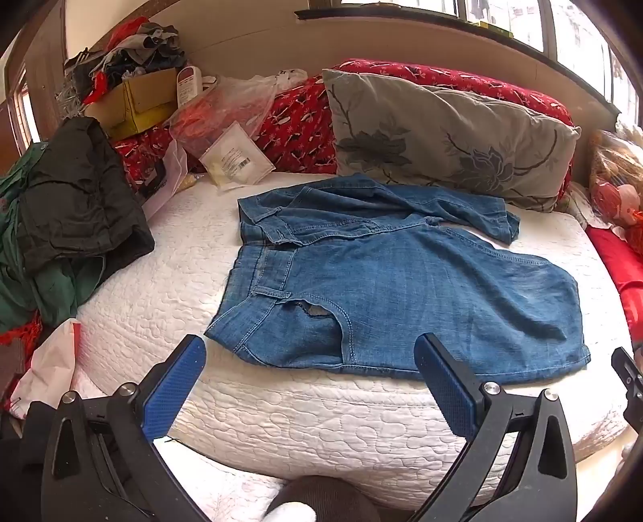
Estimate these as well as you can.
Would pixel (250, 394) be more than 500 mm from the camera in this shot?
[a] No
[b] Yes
a
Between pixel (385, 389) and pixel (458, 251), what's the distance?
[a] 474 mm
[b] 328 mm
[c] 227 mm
c
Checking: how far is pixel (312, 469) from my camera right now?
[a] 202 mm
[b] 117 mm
a
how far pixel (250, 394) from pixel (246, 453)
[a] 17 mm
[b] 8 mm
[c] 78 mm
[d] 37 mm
c
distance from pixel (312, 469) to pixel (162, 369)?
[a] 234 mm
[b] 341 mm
a
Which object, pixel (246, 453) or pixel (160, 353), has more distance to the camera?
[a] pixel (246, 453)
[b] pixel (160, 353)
b
